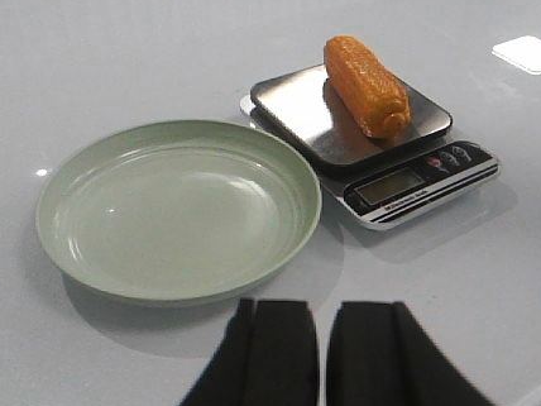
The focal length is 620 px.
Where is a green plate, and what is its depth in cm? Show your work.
Pixel: (185, 211)
Opposite edges: (37, 213), (319, 213)
Size in the image = 319 - 37 = 282 px
Actual size ≈ 19.0 cm
Distance from the camera = focal length × actual size / size in the image = 620 × 19.0 / 282 = 41.8 cm
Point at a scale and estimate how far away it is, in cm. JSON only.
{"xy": [395, 180], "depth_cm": 48.0}
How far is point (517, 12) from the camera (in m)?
0.810
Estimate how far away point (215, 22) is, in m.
0.737
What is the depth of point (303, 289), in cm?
42.2
